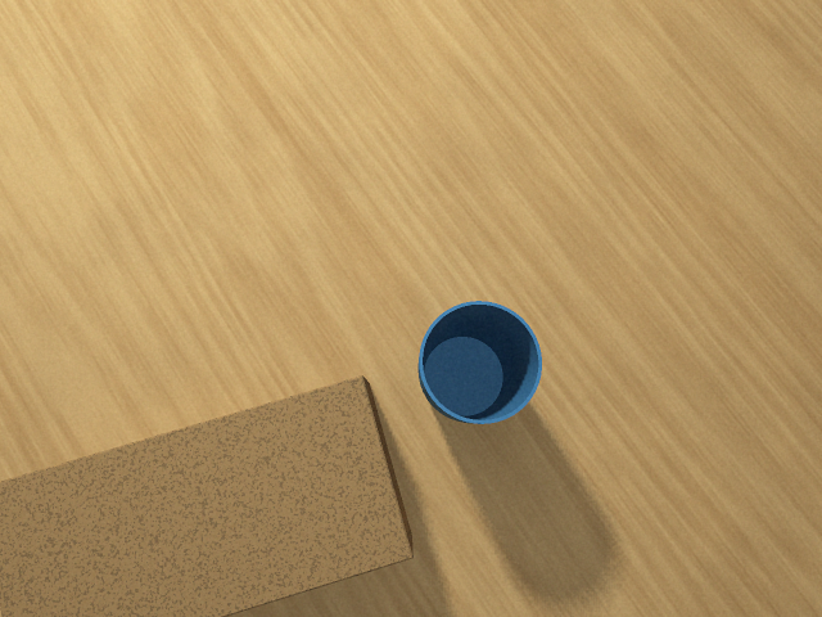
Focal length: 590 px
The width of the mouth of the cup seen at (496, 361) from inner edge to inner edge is 50 millimetres.
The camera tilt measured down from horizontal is 79°.
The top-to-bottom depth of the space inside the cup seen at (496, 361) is 79 millimetres.
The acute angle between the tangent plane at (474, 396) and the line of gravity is 90°.
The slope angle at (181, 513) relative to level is 0°.
